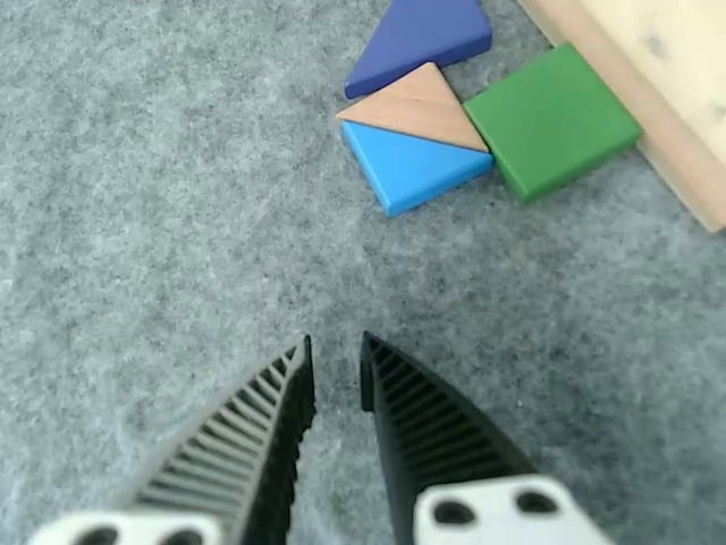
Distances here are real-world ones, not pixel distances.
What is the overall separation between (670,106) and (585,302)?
0.059 meters

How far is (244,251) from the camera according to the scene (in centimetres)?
16.4

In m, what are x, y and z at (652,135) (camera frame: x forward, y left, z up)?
(0.141, -0.082, 0.035)

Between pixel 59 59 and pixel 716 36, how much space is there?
0.714 feet

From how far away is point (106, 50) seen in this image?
19.2 centimetres

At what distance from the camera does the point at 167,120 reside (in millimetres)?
180

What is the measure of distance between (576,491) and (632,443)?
0.063ft

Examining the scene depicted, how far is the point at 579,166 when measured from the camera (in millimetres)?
144

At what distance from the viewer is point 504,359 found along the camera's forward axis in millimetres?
145

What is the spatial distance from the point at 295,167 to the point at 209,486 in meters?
0.108

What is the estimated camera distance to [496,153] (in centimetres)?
14.8

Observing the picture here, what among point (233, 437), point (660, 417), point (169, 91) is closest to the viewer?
point (233, 437)

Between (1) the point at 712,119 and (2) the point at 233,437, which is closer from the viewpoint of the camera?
(2) the point at 233,437

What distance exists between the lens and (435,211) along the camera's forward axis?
0.518 ft

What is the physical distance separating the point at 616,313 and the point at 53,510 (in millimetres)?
162

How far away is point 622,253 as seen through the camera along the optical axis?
0.476ft

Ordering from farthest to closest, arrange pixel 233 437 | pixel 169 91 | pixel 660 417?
pixel 169 91
pixel 660 417
pixel 233 437

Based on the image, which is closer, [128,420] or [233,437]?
[233,437]

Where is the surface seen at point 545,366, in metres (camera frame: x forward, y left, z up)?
(0.142, -0.053, -0.027)

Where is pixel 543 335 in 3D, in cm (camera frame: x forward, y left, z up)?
(14.4, -5.4, -1.9)

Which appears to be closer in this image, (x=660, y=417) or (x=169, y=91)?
(x=660, y=417)

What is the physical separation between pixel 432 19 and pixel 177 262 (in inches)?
4.35

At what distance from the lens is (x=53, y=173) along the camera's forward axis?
0.181 m
